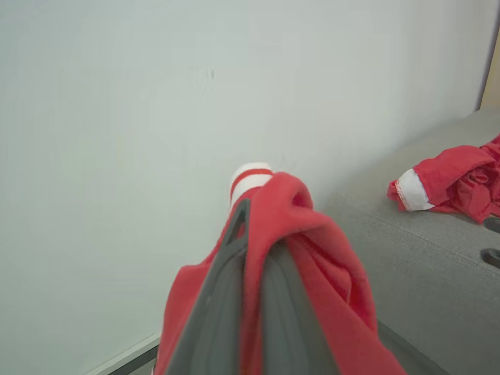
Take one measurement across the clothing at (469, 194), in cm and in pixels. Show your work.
True size ≈ 12.9 cm
Edge pixels: (453, 147), (479, 222)
Size in pixels = √((479 - 453)² + (222 - 147)²) = 79 px
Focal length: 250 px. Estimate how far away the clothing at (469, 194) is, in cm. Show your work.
Depth = focal length × true size / size in pixels = 250 × 12.9 / 79 = 40.8 cm
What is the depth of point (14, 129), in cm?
32.6
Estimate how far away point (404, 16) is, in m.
0.701
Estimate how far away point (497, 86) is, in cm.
116.6
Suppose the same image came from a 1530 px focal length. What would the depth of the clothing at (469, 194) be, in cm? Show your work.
Depth = focal length × true size / size in pixels = 1530 × 12.9 / 79 = 249.8 cm
